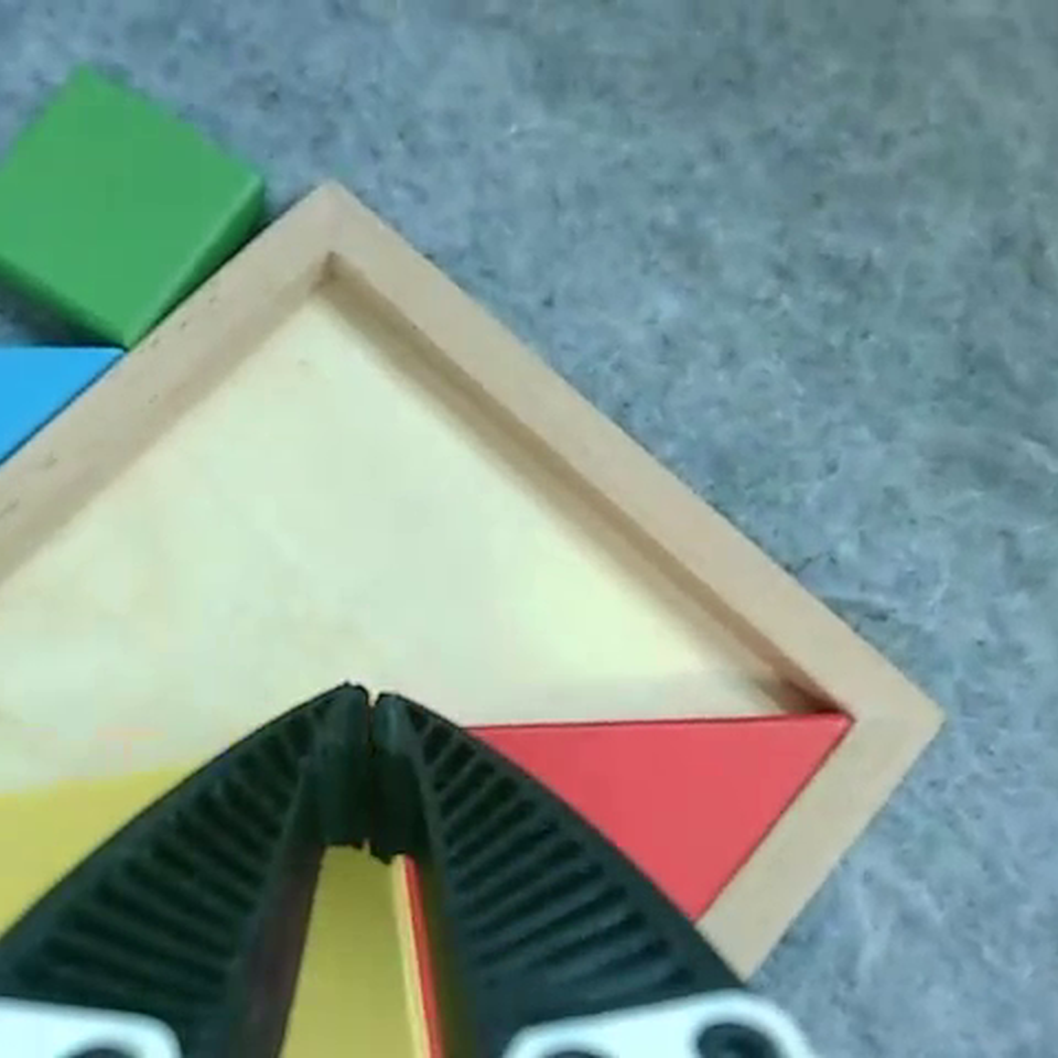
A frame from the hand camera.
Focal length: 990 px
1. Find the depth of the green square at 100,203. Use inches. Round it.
6 inches.
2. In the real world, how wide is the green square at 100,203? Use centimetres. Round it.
3 centimetres.
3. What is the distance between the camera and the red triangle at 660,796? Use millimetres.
131 millimetres.
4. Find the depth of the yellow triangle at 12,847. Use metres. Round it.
0.12 metres.
